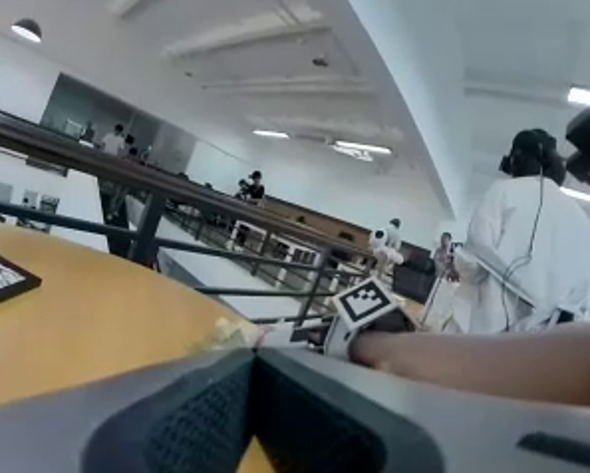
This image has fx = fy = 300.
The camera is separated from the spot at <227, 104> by 5293 millimeters.
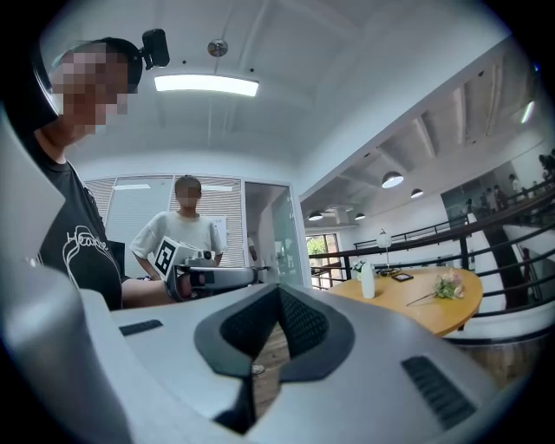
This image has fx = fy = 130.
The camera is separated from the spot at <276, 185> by 2129 millimeters.
